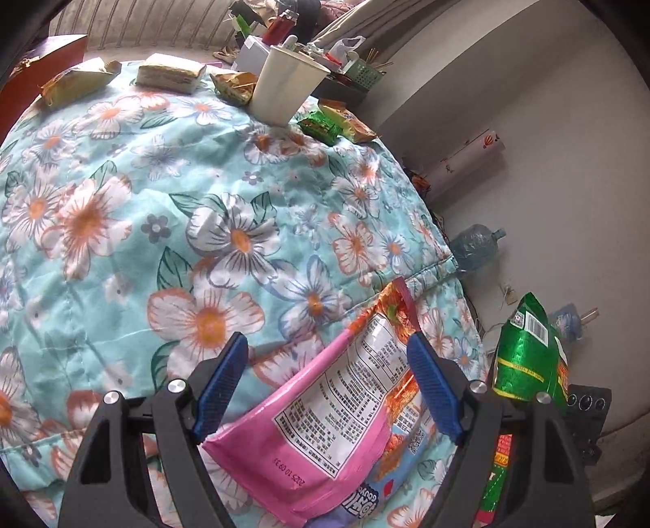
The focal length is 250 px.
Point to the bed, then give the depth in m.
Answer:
(163, 228), 0.120 m

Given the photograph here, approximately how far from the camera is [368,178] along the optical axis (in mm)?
300

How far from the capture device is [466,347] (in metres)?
0.293

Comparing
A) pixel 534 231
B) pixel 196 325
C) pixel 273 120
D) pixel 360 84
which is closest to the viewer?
pixel 196 325

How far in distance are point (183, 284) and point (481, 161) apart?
159.7 cm

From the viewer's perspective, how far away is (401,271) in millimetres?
248

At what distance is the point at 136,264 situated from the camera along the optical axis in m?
0.105

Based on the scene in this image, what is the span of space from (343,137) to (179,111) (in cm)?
23.2

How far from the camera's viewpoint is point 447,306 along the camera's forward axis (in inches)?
11.87

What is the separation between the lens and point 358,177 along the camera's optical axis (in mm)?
286

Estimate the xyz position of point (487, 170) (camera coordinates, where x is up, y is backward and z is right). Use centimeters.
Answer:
(66.9, -127.4, 104.9)

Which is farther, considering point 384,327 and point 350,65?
point 350,65

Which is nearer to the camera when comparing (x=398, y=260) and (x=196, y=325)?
(x=196, y=325)

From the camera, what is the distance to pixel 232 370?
0.094 meters

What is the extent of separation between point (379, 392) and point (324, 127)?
293 millimetres

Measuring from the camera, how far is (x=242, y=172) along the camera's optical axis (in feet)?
0.592

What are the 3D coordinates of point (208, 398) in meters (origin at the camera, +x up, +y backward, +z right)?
(-0.042, -0.069, -0.039)

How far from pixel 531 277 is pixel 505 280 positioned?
0.196 meters
